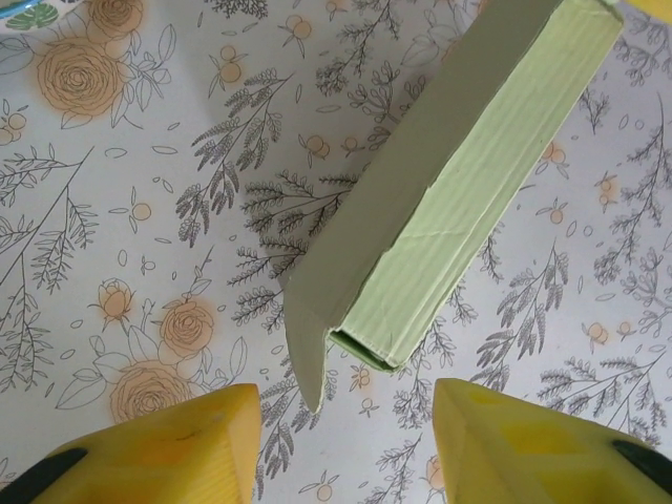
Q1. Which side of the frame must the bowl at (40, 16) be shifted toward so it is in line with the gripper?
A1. right

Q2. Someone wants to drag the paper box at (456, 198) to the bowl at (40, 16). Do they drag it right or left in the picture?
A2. left

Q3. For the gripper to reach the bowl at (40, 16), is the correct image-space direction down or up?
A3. up

